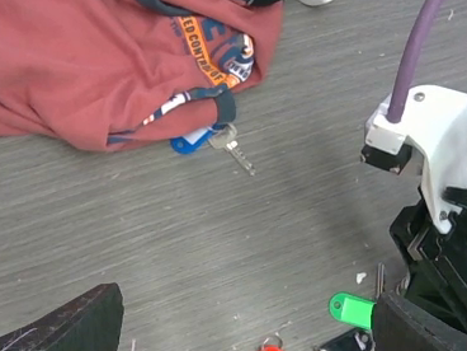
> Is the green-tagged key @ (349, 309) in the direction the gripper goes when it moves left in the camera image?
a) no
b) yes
a
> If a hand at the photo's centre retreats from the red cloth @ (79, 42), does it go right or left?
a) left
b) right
b
